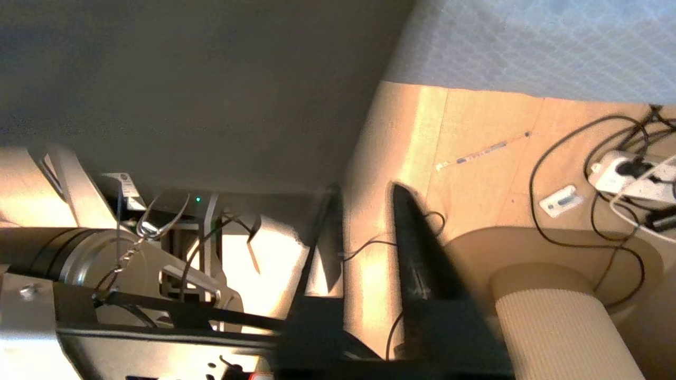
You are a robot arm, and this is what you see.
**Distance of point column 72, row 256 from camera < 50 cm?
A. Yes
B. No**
A.

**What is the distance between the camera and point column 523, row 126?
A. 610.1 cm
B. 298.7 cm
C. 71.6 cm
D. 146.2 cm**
C.

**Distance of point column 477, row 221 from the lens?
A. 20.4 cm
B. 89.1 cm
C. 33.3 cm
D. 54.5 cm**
B.

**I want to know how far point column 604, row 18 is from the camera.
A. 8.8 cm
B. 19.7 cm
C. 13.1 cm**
C.

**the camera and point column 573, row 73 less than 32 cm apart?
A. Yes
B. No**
A.

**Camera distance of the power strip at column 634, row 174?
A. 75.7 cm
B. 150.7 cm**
A.

